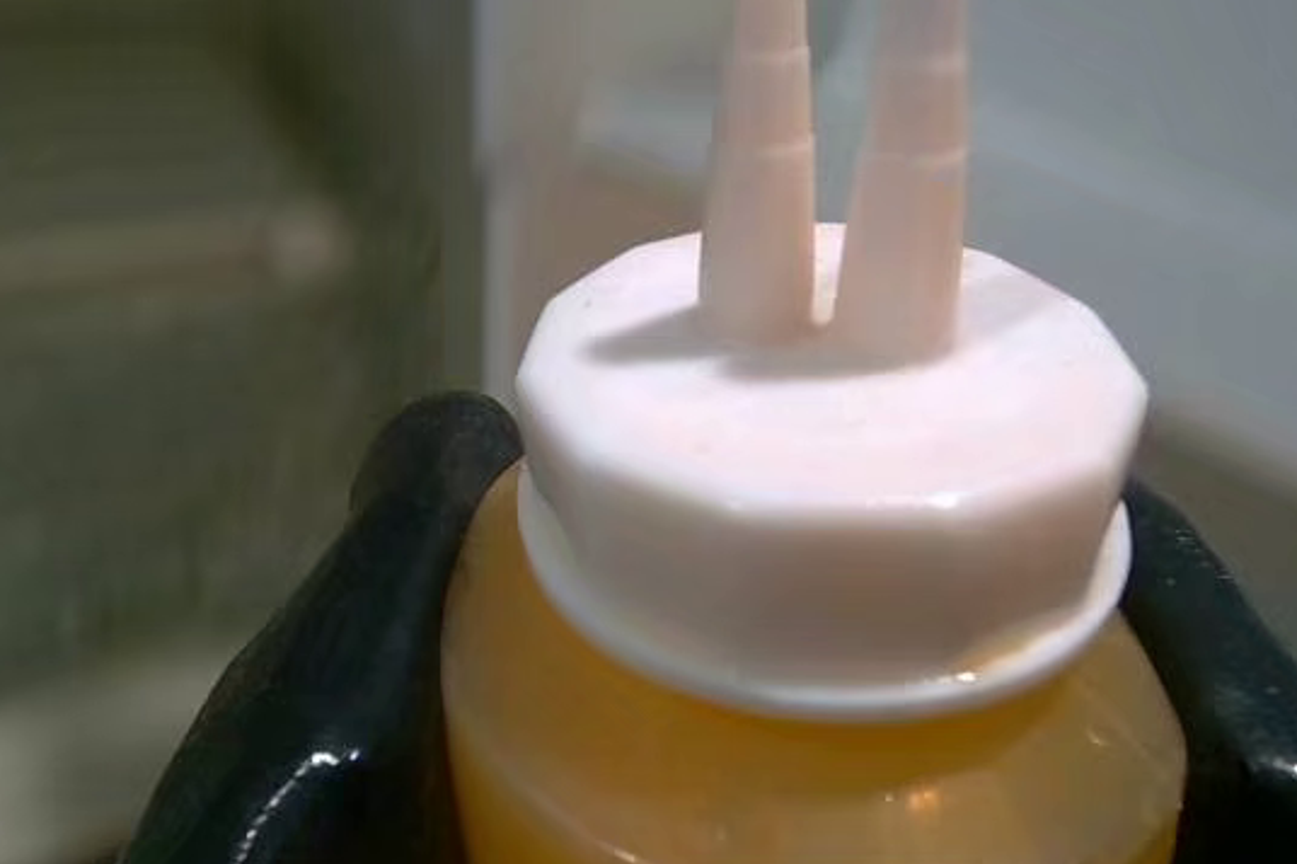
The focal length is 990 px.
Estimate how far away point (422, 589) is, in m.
0.063
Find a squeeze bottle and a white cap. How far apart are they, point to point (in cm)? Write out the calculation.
Squeeze bottle: pixel (809, 717), depth ≈ 5.4 cm
White cap: pixel (831, 451), depth ≈ 5.5 cm
Offset in the image plane ≈ 1.5 cm
Depth offset = 5.5 - 5.4 = 0.1 cm
Total distance = √(offset in the image plane² + depth offset²) = √(1.5² + 0.1²) = 1.5 cm
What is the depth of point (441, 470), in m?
0.072
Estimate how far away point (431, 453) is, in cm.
7.4
